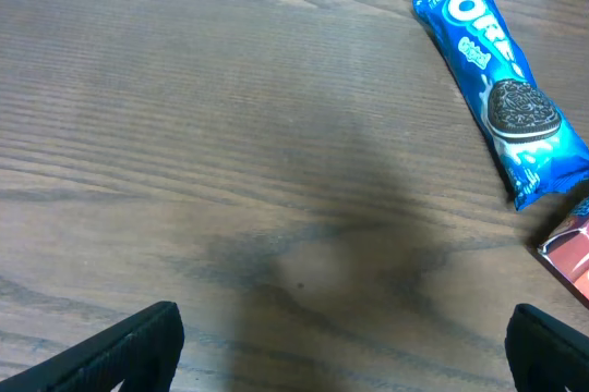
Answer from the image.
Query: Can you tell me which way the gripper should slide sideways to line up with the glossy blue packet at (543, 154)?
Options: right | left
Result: right
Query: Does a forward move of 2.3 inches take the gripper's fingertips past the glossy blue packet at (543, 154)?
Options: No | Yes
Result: No
